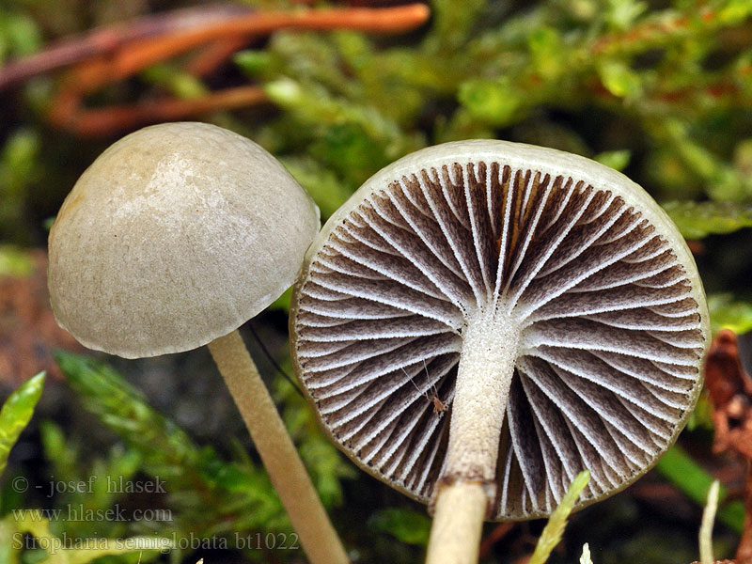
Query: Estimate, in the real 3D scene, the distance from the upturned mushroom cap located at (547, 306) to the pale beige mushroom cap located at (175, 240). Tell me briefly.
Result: Somewhere around 24 millimeters.
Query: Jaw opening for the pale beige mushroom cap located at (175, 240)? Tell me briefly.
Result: 16 millimeters, roughly.
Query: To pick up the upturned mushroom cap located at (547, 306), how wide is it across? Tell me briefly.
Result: The upturned mushroom cap located at (547, 306): about 26 millimeters.
